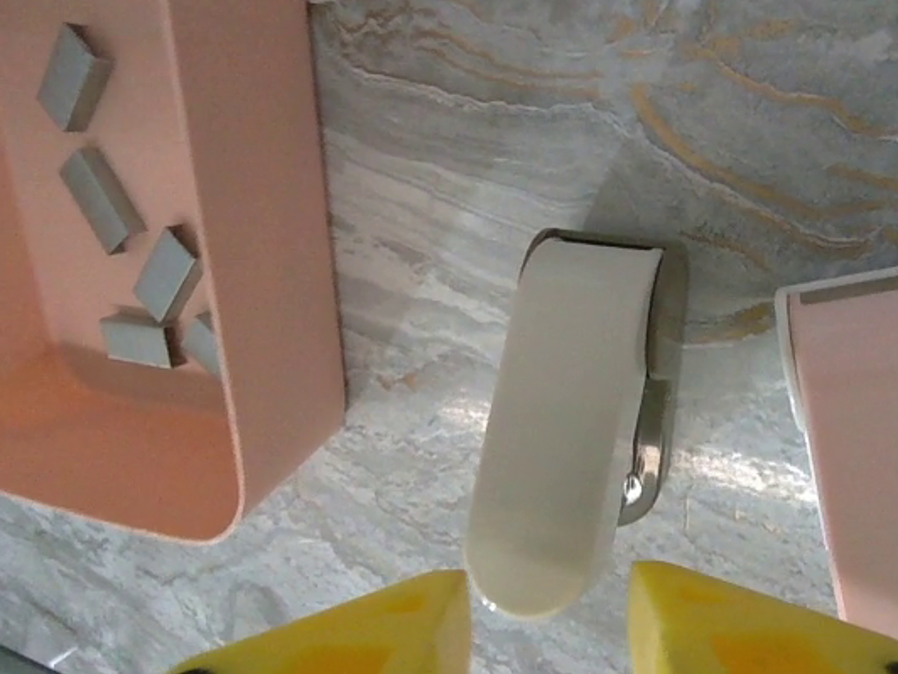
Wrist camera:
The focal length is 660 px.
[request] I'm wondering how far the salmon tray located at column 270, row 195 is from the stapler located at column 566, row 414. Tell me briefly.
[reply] Close to 8.0 centimeters.
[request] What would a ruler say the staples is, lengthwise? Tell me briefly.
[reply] I'd put the staples at 2.7 centimeters.
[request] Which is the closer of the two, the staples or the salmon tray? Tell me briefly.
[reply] The salmon tray is nearer.
